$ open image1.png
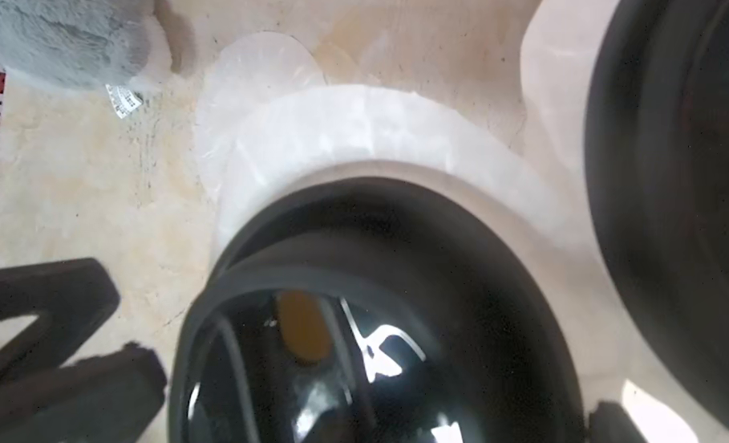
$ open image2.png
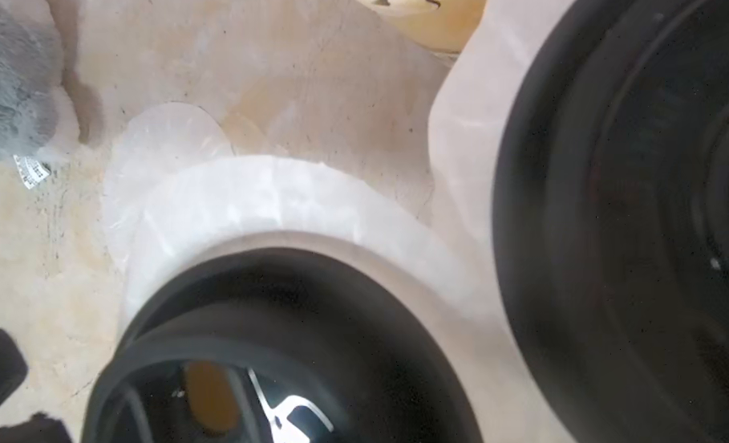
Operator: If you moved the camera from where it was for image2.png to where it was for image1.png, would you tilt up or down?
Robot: down
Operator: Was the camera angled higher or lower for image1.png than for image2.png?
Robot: lower
